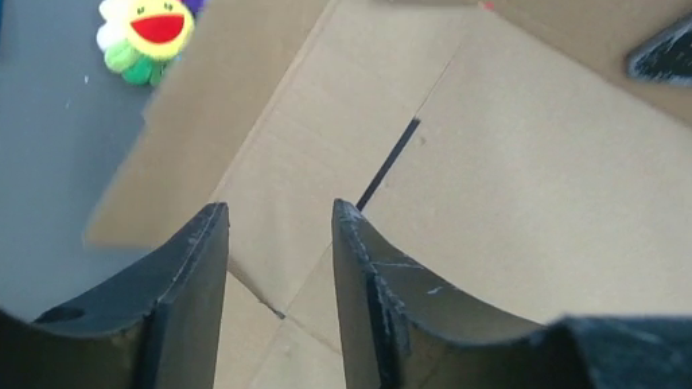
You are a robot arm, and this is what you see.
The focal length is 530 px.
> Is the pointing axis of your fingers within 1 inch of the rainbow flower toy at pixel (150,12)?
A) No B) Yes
A
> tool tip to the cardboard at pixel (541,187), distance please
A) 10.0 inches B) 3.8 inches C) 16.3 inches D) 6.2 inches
D
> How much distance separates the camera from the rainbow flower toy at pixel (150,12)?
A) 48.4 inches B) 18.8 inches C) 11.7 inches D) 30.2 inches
C
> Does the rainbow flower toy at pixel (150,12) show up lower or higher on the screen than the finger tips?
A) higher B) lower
A
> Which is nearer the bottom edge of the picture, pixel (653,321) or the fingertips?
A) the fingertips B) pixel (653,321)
B
